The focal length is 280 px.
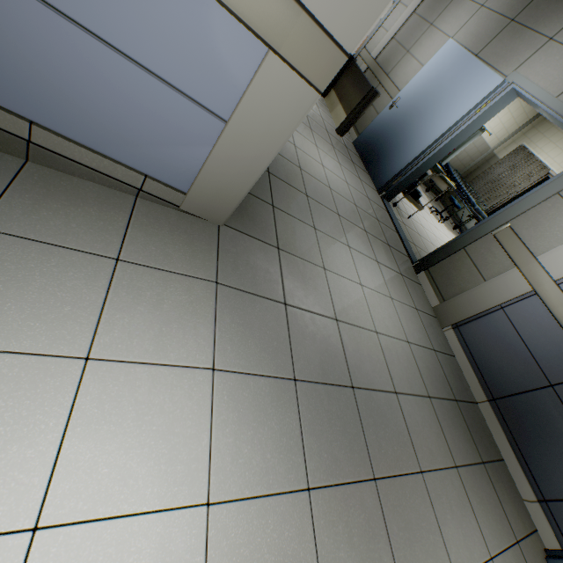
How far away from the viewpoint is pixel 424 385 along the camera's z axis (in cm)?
245

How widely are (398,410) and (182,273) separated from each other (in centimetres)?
177

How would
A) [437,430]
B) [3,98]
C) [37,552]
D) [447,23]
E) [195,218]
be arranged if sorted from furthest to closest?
[447,23] → [437,430] → [195,218] → [3,98] → [37,552]

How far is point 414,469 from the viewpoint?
1821 mm

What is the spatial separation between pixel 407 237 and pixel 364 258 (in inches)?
78.5

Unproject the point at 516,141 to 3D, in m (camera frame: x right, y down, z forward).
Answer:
(6.78, -4.04, 8.11)

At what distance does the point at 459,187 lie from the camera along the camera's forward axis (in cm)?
738

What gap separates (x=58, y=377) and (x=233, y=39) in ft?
4.79

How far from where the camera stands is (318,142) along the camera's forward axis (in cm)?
434

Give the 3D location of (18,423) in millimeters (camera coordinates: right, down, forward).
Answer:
(-841, 454, 899)

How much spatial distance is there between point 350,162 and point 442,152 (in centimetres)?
138

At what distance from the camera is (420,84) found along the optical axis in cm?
464

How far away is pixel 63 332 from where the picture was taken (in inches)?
43.2

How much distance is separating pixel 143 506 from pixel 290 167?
3.04m

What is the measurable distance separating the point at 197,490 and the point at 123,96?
1.66m

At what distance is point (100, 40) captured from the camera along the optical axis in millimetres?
1096

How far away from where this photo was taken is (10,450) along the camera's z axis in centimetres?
86

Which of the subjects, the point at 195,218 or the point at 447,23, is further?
the point at 447,23

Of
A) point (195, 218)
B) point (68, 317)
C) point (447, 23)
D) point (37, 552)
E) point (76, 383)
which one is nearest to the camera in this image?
point (37, 552)

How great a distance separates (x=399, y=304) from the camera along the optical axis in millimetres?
3027

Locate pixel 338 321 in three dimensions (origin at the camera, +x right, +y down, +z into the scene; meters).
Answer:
(0.43, 0.31, 2.15)

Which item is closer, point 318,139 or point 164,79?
point 164,79

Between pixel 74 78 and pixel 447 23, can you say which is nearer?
pixel 74 78
